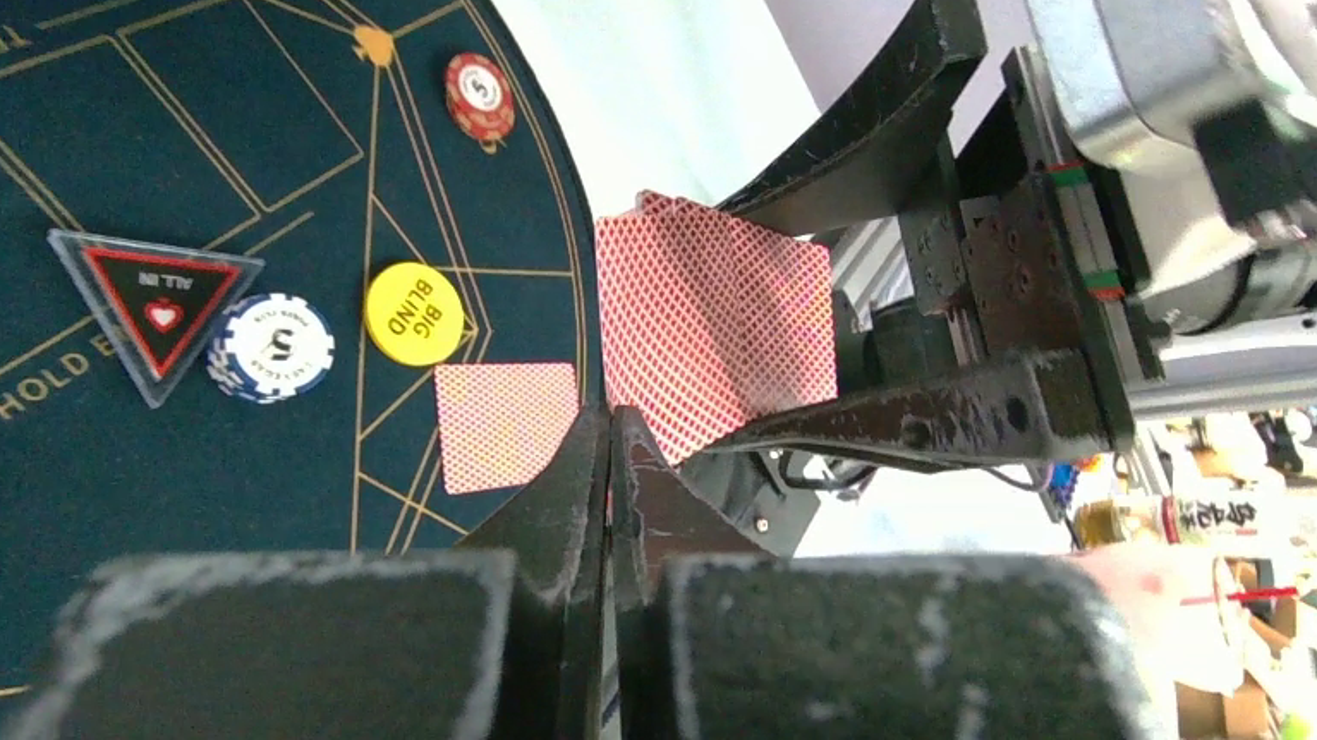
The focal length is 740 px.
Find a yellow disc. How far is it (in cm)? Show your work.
Pixel: (411, 303)
Endpoints: (414, 263), (414, 366)
Span in pixels = 366 - 263 = 103 px
Real span ≈ 5.1 cm
Depth = focal length * real span / span in pixels = 740 * 5.1 / 103 = 36.6 cm
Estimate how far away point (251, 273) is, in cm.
30.6
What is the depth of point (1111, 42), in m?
0.107
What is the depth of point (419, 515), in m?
0.342
